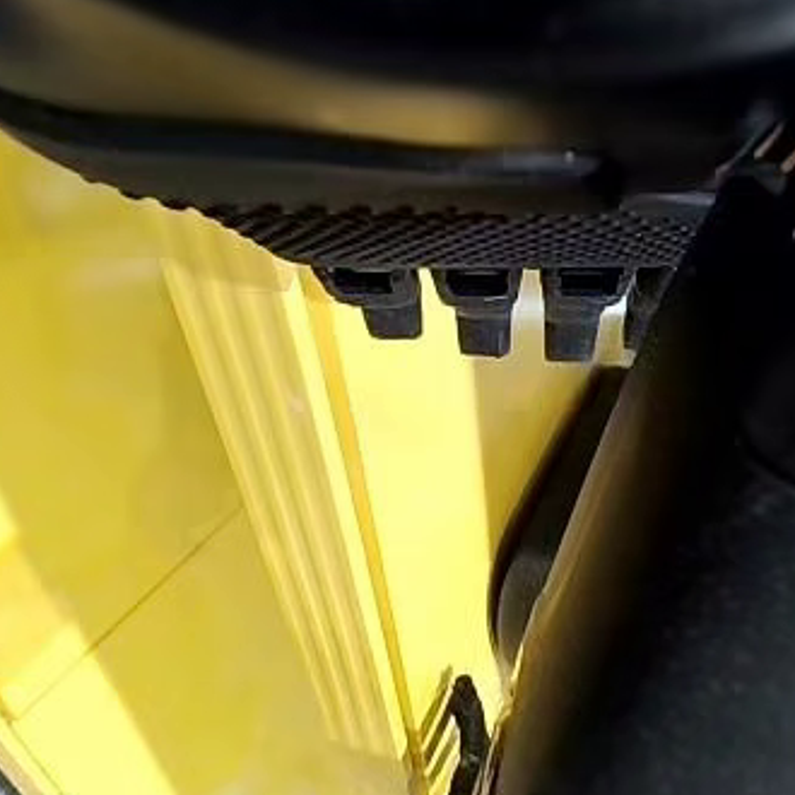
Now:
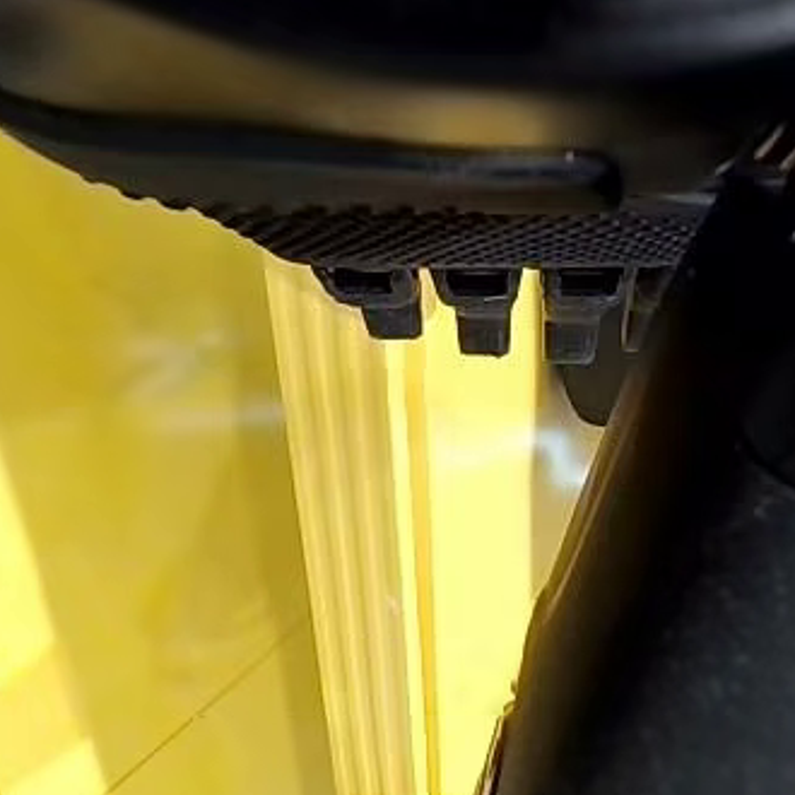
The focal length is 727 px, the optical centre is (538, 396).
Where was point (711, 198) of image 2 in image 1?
on the gripper
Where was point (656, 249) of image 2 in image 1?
on the gripper
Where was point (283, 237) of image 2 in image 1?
on the gripper
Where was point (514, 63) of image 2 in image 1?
on the gripper
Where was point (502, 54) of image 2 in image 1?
on the gripper
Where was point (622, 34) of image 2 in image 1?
on the gripper
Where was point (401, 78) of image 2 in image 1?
on the gripper
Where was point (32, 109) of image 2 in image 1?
on the gripper
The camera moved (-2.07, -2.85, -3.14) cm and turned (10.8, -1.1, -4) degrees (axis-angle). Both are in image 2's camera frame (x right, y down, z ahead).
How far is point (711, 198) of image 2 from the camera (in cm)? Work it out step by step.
Same point in image 1: it moves with the camera, so can't triangulate
Depth by eye ~ 6.6 cm
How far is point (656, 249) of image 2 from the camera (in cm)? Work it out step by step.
Same point in image 1: it moves with the camera, so can't triangulate
Depth by eye ~ 7.8 cm
